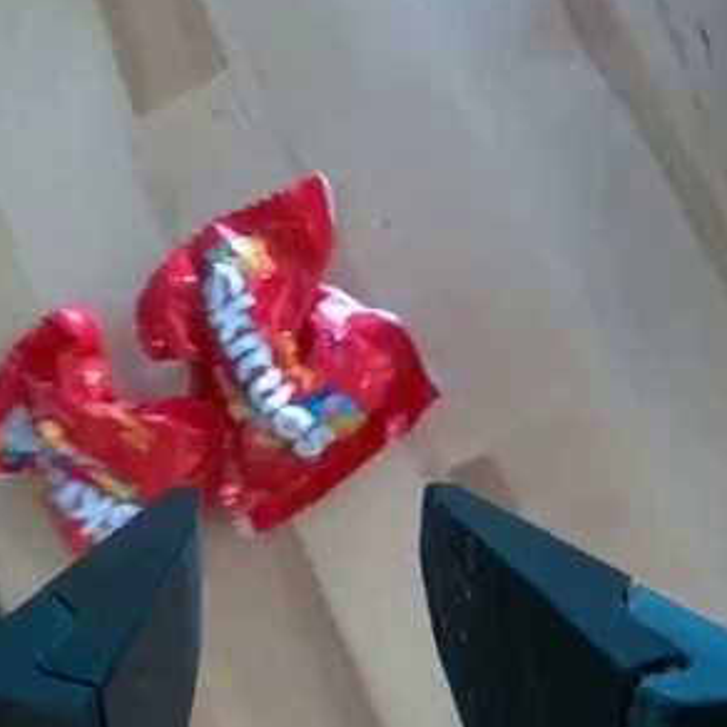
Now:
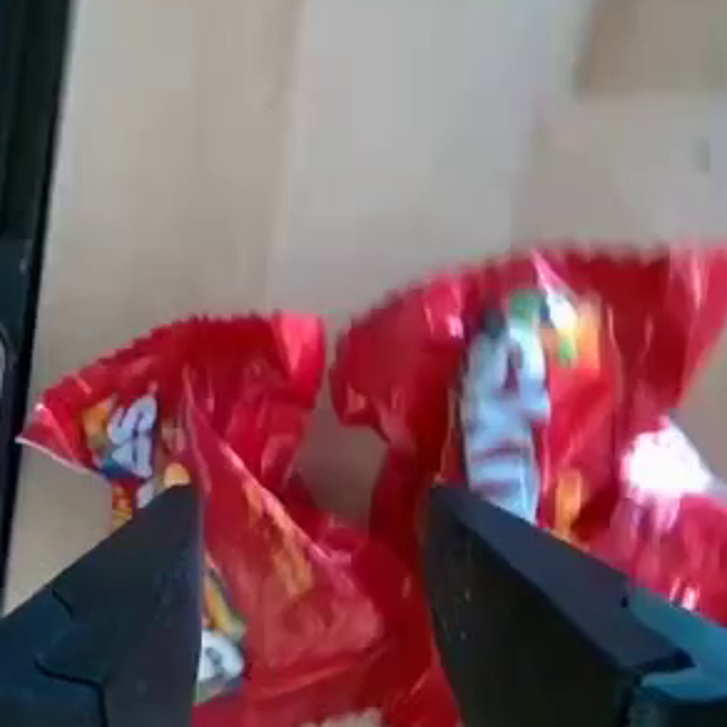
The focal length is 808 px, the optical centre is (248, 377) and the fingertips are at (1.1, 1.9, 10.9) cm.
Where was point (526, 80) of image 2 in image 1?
[112, 123]
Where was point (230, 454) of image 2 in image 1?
[76, 402]
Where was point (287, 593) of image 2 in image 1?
[142, 450]
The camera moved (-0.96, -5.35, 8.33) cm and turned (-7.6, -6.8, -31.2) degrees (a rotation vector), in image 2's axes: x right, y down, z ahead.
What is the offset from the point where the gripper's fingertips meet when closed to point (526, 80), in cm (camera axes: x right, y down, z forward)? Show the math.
In image 1: (112, 123)
Lens distortion: small
Corrected for the turn = (112, 123) rotated by (7.6, 6.8, 31.2) degrees = (388, -5)
Disparity in x = 388 − 526 = -138 px
Pixels from centre = 388 − 248 = 140 px
Depth = (focal length × move right − pixels from centre × move ahead) / disparity = (808 × (-0.96) − 140 × 8.33) / (-138) = (-775.68 − 1166.2) / (-138) = -1941.88 / (-138) = 14.1 cm
Right of the camera = (x − centre x) × depth / focal length = (526 − 248) × 14.1 / 808 = 4.9 cm
Down from the camera = (y − centre y) × depth / focal length = (80 − 377) × 14.1 / 808 = -5.2 cm
Offset = (right, down, depth) − fingertips = (4.9, -5.2, 14.1) − (1.1, 1.9, 10.9) = (3.8, -7.1, 3.2) cm
If I closed now, would that point be between the fingertips? no
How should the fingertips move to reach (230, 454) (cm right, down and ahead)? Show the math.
In image 1: (76, 402)
Lens distortion: small
Corrected for the turn = (76, 402) rotated by (7.6, 6.8, 31.2) degrees = (209, 233)
Disparity in y = 233 − 454 = -221 px
Pixels from centre = 233 − 377 = -144 px
Depth = (focal length × move down − pixels from centre × move ahead) / disparity = (808 × (-5.35) − (-144) × 8.33) / (-221) = (-4322.8 − (-1199.52)) / (-221) = -3123.28 / (-221) = 14.1 cm
Right of the camera = (x − centre x) × depth / focal length = (230 − 248) × 14.1 / 808 = -0.3 cm
Down from the camera = (y − centre y) × depth / focal length = (454 − 377) × 14.1 / 808 = 1.3 cm
Offset = (right, down, depth) − fingertips = (-0.3, 1.3, 14.1) − (1.1, 1.9, 10.9) = (-1.4, -0.6, 3.2) cm
If I closed now, would that point be between the fingertips? no
